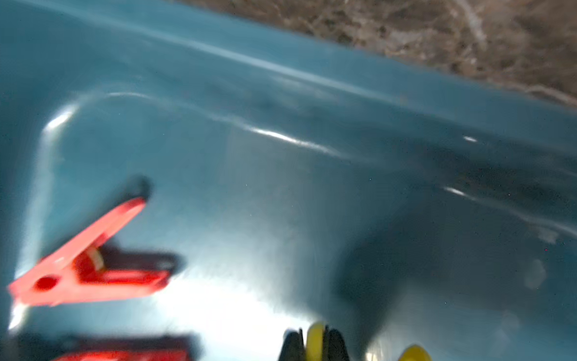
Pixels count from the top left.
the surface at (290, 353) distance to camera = 8 cm
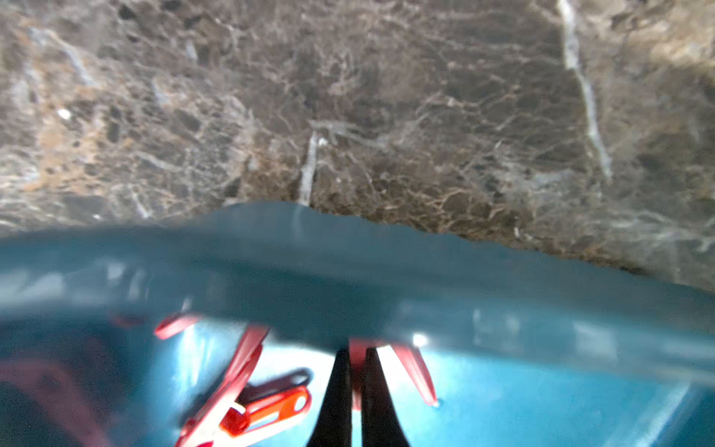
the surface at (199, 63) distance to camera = 7 cm
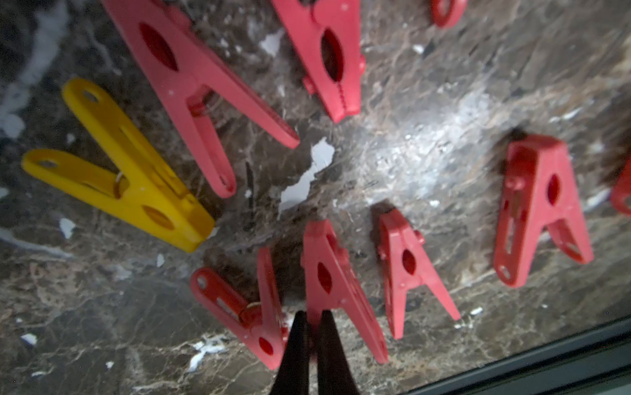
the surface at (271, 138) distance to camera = 8 cm
